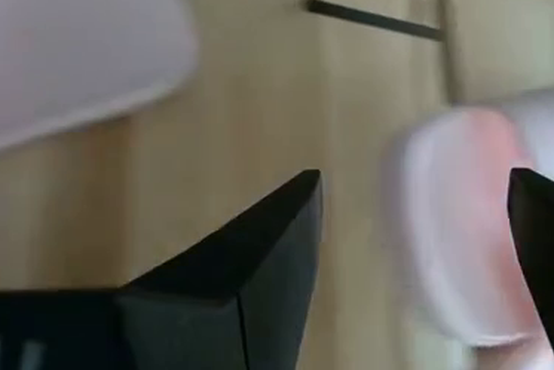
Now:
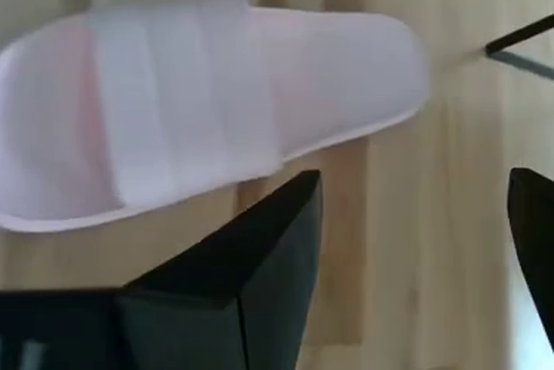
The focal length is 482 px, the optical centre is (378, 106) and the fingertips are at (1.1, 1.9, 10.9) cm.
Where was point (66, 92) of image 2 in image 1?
out of view
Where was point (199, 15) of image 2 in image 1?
out of view
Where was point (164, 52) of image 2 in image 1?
out of view
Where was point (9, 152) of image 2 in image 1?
out of view
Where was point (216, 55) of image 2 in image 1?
out of view
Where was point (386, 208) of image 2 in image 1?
[158, 195]
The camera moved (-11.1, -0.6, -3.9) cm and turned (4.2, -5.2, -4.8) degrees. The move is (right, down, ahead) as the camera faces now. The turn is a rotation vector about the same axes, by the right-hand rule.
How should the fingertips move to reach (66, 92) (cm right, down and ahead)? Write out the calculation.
Match in image 1: out of view, so can't triangulate
Depth ≈ 21.2 cm
Right of the camera ≈ -13.9 cm
Down from the camera ≈ -0.6 cm
From the fingertips = (right, down, depth) − fingertips = (-13.9, -0.6, 21.2) − (1.1, 1.9, 10.9) = (-15.0, -2.5, 10.3) cm
If I closed now, would that point be between the fingertips? no
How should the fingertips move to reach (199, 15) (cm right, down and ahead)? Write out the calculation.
Match in image 1: out of view, so can't triangulate
Depth ≈ 22.2 cm
Right of the camera = (x − centre x) × depth / focal length = (199 − 378) × 22.2 / 482 = -8.2 cm
Down from the camera = (y − centre y) × depth / focal length = (15 − 106) × 22.2 / 482 = -4.2 cm
From the fingertips = (right, down, depth) − fingertips = (-8.2, -4.2, 22.2) − (1.1, 1.9, 10.9) = (-9.3, -6.1, 11.3) cm
If I closed now, would that point be between the fingertips? no
